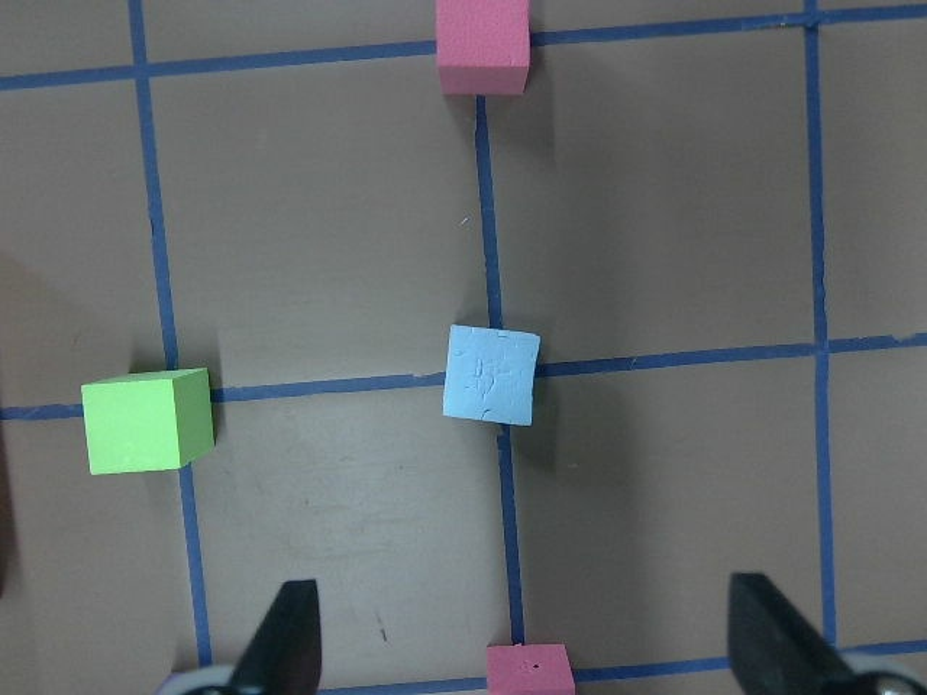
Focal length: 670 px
> gripper axis vs the pale blue block: inside 0.04 m? Return a boolean.
True
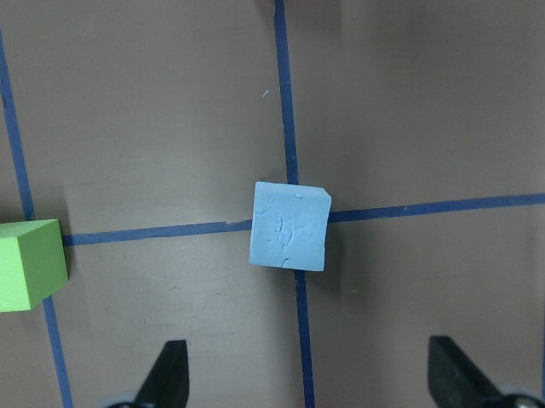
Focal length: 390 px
> gripper axis vs the pale blue block: inside 0.046 m? Return a boolean.
True
